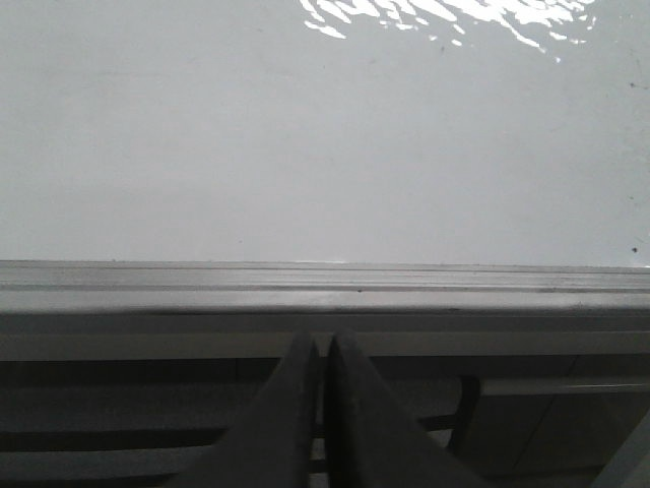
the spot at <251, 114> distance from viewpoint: 204 millimetres
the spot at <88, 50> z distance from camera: 197 millimetres
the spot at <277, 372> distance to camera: 92 millimetres
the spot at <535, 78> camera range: 222 millimetres
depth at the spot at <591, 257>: 221 millimetres
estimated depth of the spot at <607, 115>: 226 millimetres
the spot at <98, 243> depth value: 193 millimetres
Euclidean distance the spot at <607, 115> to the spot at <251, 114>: 158 millimetres
